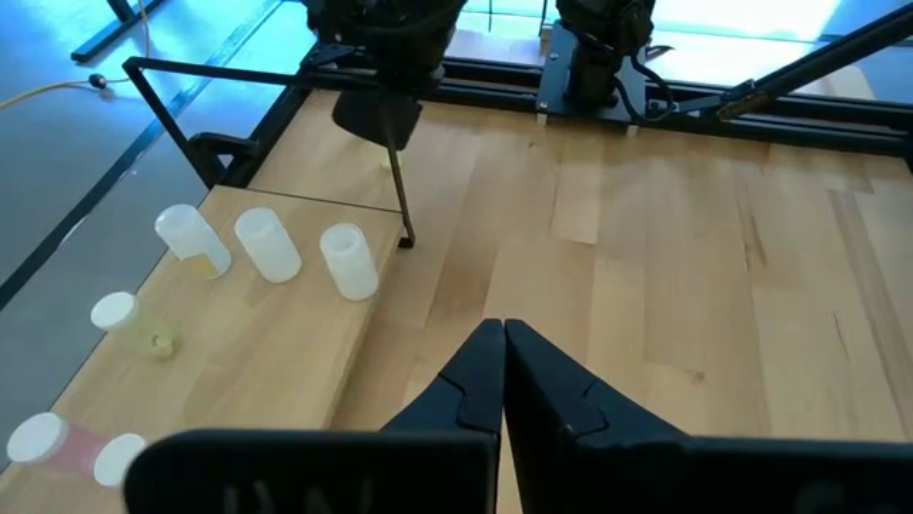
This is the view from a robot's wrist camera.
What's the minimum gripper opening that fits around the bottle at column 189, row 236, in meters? ~0.033 m.
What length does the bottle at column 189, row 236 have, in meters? ~0.066 m.
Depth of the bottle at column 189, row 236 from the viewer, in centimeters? ~34.8 cm.
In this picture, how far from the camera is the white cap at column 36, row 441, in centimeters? ~25.4 cm.
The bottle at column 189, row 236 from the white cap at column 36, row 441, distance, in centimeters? ~15.4 cm.
